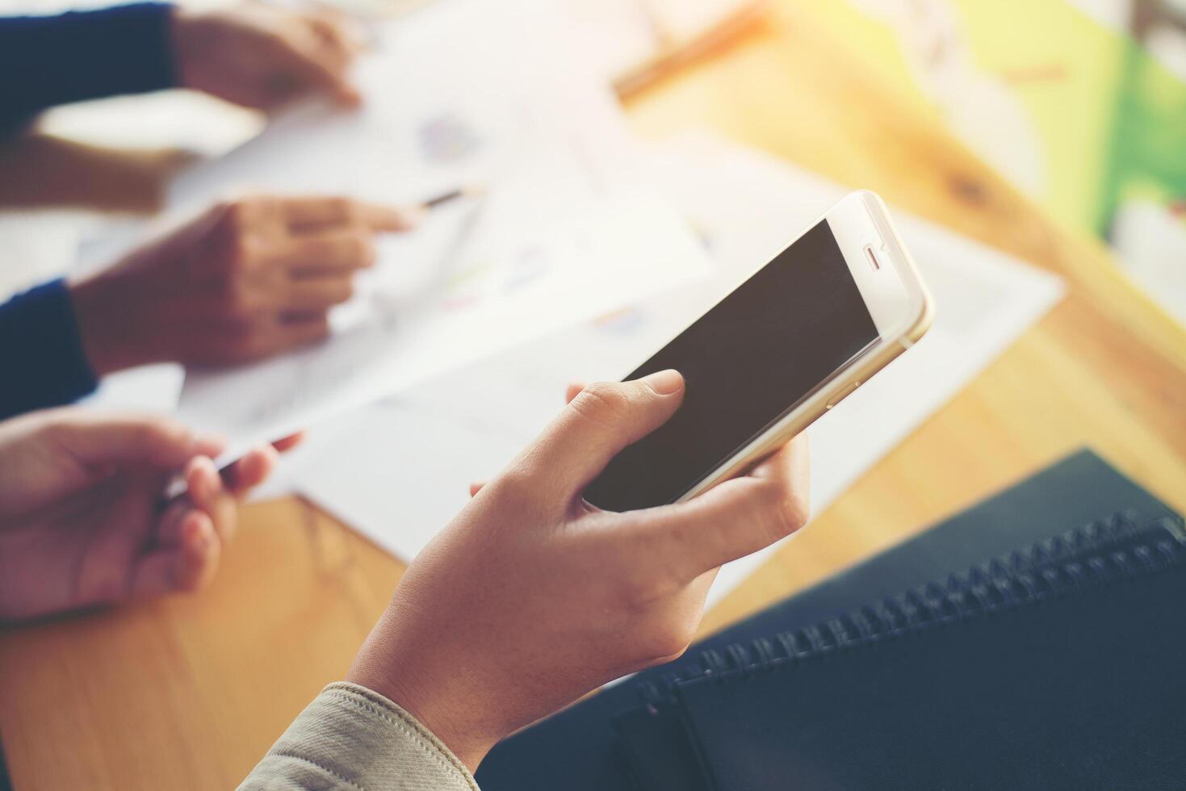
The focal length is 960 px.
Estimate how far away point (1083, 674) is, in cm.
26.9
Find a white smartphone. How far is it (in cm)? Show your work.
Location: (774, 355)
Edges: (606, 509), (900, 240)
Span in the image = √((900 - 606)² + (509 - 240)²) = 398 px
Real span ≈ 11.6 cm
Depth = focal length · real span / span in the image = 960 · 11.6 / 398 = 28.0 cm
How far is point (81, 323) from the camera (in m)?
0.412
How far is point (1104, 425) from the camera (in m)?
0.342
